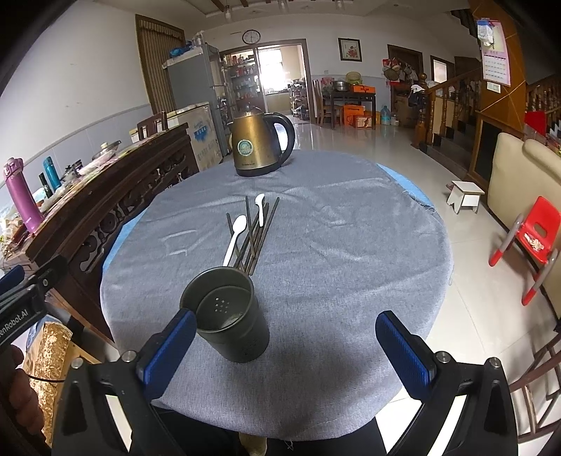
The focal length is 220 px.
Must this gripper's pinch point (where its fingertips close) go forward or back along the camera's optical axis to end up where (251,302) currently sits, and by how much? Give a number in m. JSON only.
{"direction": "forward", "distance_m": 0.065}

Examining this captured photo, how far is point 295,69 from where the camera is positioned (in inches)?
139.63

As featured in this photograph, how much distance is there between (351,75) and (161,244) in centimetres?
484.4

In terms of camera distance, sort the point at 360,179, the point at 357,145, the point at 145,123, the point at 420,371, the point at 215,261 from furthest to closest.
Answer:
the point at 357,145
the point at 145,123
the point at 360,179
the point at 215,261
the point at 420,371

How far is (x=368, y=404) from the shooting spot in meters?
0.184

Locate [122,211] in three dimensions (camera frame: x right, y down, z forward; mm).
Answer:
(-522, -117, 548)

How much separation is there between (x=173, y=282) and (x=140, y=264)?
0.135 metres

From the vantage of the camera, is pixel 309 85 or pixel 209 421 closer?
pixel 209 421

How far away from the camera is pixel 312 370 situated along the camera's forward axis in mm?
228

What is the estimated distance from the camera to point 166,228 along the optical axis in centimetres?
50.8

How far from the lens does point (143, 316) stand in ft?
1.011

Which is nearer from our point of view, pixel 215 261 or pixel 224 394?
pixel 224 394

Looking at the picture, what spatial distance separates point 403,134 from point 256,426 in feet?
14.381

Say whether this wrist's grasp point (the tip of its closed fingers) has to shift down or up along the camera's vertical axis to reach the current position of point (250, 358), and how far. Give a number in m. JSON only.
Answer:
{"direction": "down", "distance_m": 0.100}

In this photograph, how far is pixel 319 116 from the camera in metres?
3.962

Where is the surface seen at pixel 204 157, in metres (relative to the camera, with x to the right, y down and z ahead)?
(-0.878, -0.998, 2.127)

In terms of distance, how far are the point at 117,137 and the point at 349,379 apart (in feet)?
7.708

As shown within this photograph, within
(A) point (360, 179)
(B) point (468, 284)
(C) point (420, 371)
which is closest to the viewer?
(C) point (420, 371)

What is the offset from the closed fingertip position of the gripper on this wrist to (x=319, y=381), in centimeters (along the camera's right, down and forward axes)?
(4.0, 12.1, 8.6)

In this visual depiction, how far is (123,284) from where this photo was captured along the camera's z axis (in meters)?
0.373

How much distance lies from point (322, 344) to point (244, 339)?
105 mm

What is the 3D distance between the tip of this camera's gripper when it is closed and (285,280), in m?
0.209

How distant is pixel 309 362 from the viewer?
236 mm

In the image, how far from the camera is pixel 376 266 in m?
0.332

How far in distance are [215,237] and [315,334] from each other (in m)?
0.293

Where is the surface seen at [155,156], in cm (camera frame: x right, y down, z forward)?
(-52.1, -36.9, 70.6)

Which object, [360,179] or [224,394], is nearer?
[224,394]
